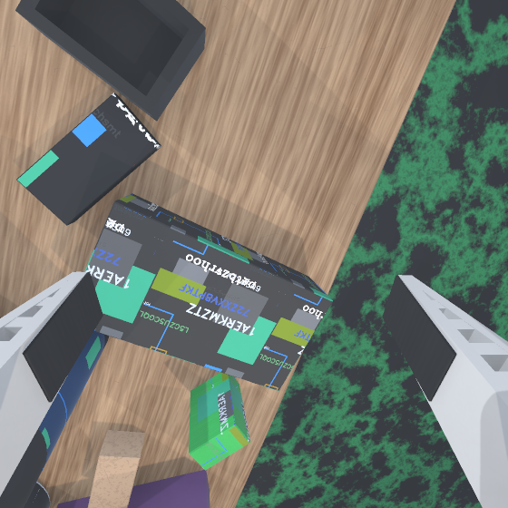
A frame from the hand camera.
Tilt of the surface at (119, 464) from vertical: 90 degrees
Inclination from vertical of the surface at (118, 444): 0 degrees
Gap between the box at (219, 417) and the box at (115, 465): 6.2 cm
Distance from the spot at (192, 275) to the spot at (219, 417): 12.7 cm
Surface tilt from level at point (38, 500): 90 degrees
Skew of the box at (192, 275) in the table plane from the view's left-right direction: 28 degrees
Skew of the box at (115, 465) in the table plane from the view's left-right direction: 73 degrees
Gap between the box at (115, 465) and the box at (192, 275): 12.6 cm
